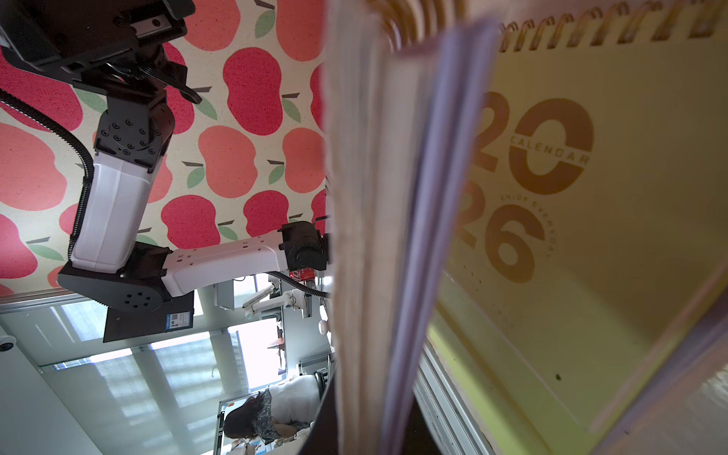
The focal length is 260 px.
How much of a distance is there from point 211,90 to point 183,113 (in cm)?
8.6

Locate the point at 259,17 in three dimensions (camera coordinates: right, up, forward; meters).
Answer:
(-0.242, 0.429, 0.578)

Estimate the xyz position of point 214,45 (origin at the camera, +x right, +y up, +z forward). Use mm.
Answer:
(-339, 366, 573)

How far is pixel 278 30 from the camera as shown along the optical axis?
60.2 centimetres

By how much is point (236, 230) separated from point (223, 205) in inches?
3.41

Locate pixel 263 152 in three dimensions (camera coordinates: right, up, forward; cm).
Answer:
(-28.6, 17.8, 71.6)

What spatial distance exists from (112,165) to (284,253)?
246mm

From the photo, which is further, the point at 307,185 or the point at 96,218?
the point at 307,185

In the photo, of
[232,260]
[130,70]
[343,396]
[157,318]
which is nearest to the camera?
[343,396]

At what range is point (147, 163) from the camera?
320 millimetres

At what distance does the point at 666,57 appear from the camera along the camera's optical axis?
0.240 feet

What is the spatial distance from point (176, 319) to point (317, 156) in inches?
28.88

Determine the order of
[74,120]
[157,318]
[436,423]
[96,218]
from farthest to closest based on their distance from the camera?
[157,318]
[74,120]
[96,218]
[436,423]

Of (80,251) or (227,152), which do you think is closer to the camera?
(80,251)

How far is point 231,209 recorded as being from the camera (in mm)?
758

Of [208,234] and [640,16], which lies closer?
[640,16]

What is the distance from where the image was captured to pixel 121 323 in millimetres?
822

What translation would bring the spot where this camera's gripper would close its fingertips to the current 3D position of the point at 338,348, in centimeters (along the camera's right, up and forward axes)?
(-0.7, 2.3, -3.5)

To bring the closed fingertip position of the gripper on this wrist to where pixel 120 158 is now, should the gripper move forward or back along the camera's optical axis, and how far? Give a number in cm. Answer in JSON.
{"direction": "forward", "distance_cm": 21.1}

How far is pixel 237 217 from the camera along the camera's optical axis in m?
0.777

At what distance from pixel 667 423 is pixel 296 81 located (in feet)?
2.498

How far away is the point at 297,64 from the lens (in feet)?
2.121

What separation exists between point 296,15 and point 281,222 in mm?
525

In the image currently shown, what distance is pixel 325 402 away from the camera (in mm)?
71

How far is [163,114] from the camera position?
31.5 centimetres

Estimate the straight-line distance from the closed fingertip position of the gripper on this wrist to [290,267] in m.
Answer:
0.397

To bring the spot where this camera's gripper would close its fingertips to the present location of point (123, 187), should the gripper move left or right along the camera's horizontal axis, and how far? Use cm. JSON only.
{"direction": "left", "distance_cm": 30.8}
